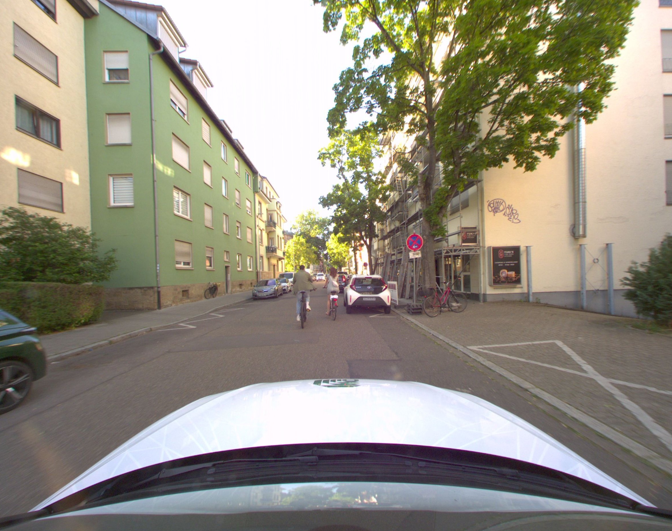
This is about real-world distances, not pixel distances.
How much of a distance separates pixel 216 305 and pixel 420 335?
481 inches

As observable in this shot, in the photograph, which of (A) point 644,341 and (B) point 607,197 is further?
(B) point 607,197

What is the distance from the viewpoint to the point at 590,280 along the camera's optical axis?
1175 centimetres

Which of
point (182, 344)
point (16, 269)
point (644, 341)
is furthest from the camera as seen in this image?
point (16, 269)

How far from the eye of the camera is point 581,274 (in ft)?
38.0

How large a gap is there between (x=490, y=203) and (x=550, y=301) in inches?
187

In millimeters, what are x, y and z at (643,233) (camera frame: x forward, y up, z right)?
(11819, 1278, 12763)

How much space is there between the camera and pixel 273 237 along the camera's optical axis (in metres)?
38.6

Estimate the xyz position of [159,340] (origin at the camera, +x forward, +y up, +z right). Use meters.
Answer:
(7.46, -2.02, -4.85)

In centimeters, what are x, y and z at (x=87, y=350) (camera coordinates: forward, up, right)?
(663, -205, -608)

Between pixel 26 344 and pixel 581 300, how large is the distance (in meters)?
16.4

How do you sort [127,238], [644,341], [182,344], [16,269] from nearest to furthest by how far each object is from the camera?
[644,341] → [182,344] → [16,269] → [127,238]

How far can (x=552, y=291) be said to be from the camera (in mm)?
11741

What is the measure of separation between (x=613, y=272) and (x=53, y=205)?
77.2 feet

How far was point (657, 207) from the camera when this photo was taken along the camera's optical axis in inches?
467

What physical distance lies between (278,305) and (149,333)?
717 centimetres

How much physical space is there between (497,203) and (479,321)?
616 centimetres

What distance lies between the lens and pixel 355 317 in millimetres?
9872

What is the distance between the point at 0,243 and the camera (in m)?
8.45

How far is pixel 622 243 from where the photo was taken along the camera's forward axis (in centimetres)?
1183

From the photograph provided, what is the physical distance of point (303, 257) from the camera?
65871 millimetres

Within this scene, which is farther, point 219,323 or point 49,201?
point 49,201

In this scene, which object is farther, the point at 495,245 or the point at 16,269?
the point at 495,245
